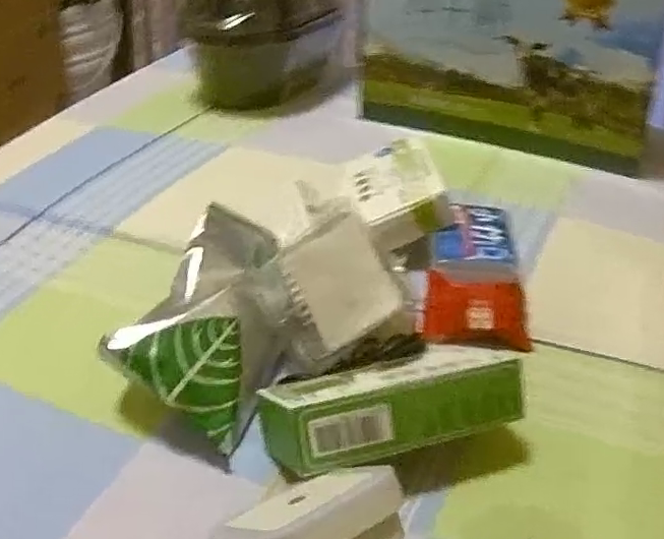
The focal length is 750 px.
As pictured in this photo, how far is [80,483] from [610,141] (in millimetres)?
527

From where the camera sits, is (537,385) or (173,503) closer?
(173,503)

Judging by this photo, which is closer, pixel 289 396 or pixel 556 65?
pixel 289 396

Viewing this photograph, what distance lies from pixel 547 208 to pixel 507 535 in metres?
0.334

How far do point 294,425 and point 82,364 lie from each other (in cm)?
16.0

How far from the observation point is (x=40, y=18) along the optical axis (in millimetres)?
1422

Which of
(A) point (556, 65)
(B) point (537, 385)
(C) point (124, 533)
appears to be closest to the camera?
(C) point (124, 533)

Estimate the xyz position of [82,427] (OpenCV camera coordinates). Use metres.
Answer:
(-0.125, 0.077, 0.361)

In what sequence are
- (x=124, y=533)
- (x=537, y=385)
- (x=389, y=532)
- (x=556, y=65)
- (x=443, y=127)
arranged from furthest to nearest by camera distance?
1. (x=443, y=127)
2. (x=556, y=65)
3. (x=537, y=385)
4. (x=124, y=533)
5. (x=389, y=532)

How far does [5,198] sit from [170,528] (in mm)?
380

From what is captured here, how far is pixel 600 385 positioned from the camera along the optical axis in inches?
16.02

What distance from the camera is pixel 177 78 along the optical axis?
0.826 m

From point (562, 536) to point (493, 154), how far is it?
42.7cm

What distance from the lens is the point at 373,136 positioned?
0.695 metres

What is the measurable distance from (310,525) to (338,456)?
6.5 centimetres

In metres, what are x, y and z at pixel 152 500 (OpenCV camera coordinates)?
(-0.080, 0.101, 0.322)

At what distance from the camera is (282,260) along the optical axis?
37.9 centimetres

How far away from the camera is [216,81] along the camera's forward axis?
724mm

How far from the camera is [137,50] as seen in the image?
1.798 meters

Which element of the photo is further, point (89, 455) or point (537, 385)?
point (537, 385)

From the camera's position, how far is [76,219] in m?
0.552

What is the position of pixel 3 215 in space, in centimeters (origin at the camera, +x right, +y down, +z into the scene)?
(-25.5, -4.9, 56.0)

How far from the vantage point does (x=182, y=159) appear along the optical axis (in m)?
0.644
